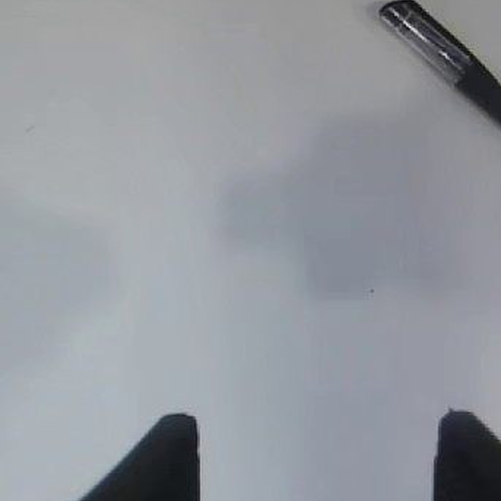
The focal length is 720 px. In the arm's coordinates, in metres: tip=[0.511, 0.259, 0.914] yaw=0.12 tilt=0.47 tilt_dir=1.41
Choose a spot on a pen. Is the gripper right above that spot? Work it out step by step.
Pen: at (409, 21)
Going straight down, the gripper lands at: (257, 394)
Gap right in the picture ≈ 0.054 m
Gap up in the picture ≈ 0.138 m
Picture right, in the arm's axes = (cos(yaw), sin(yaw)) = (cos(0.12), sin(0.12)) = (0.993, 0.120)
Picture up, in the arm's axes = (-sin(yaw), cos(yaw)) = (-0.120, 0.993)
Move = gap right × picture right + gap up × picture up = 0.054 × (0.993, 0.120) + 0.138 × (-0.120, 0.993) = (0.037, 0.144) m
Target = tip + move = (0.511, 0.259) + (0.037, 0.144) = (0.548, 0.403) m
Distance to move = √(0.037² + 0.144²) = 0.149 m
Lined up (within 0.02 m)? 0.149 ≥ 0.02, so no
